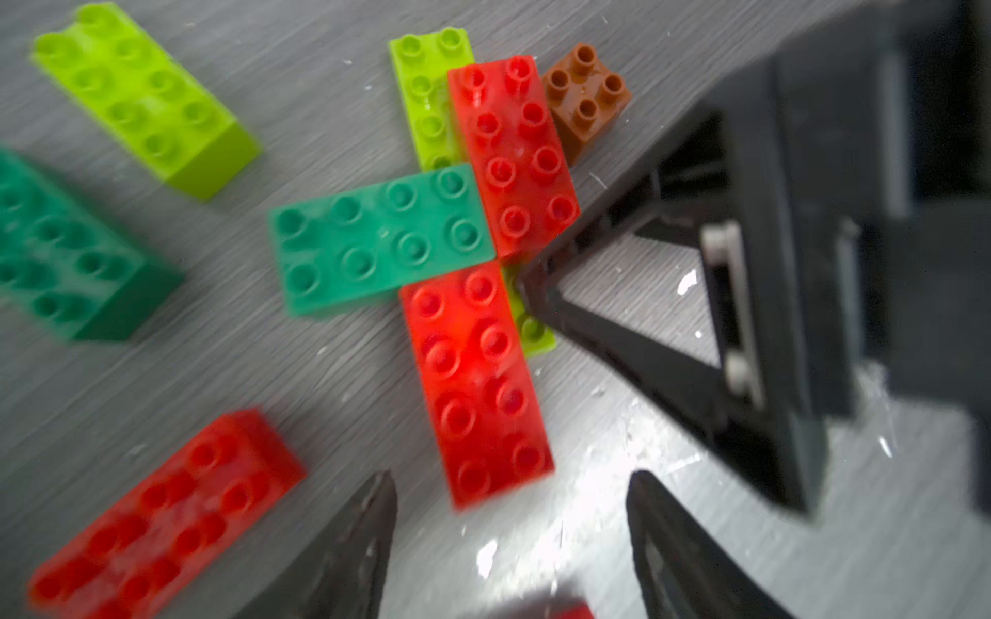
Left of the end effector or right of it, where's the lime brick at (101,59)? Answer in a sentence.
The lime brick at (101,59) is positioned to the gripper's left.
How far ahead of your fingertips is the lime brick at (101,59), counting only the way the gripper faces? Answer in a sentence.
The remaining forward travel before the fingers are even with the lime brick at (101,59) is 7.7 cm.
